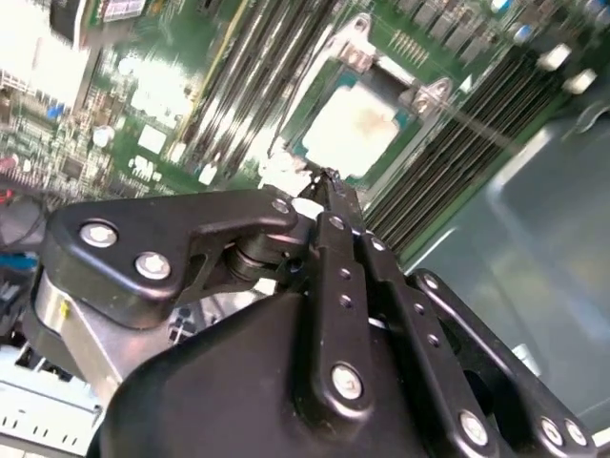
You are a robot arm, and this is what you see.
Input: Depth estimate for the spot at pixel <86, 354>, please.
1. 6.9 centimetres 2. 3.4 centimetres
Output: 1
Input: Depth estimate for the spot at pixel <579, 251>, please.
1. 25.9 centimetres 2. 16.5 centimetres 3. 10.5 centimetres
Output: 2
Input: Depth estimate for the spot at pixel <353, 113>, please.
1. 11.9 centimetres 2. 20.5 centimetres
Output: 2
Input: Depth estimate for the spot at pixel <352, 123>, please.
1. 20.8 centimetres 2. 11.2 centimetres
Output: 1
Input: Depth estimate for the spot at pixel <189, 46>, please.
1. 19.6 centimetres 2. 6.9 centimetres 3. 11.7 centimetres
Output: 1
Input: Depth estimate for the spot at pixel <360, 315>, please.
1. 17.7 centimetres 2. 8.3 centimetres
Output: 2
